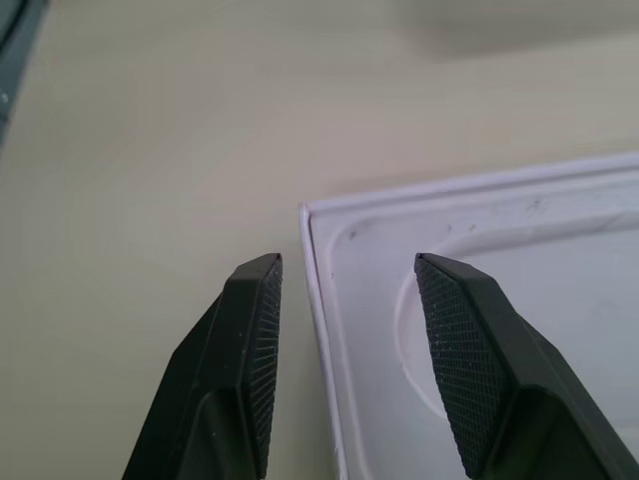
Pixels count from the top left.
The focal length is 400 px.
Question: Tell me the distance between the camera and the spot at column 603, row 314.
Answer: Roughly 12.5 centimeters from the viewpoint.

Question: camera distance: the spot at column 17, row 129 less than the spot at column 473, row 342?
Answer: No

Question: In three-dimensional space, how far apart are the spot at column 530, row 225 and the spot at column 603, row 314?
Answer: 3.6 centimeters or so.

Question: Next: the spot at column 479, row 451 or the spot at column 533, row 203, which is closer to the camera?
Answer: The spot at column 479, row 451, it seems.

Question: How far off is the spot at column 530, row 225 from whoever took this picture?
Answer: Approximately 13.9 centimeters.

Question: Can you tell how far the spot at column 238, row 419 is from the camera?
Answer: Around 6.0 centimeters.

Question: How far do you reckon the spot at column 533, row 203 is from the spot at column 17, row 129?
Answer: 22.7 centimeters

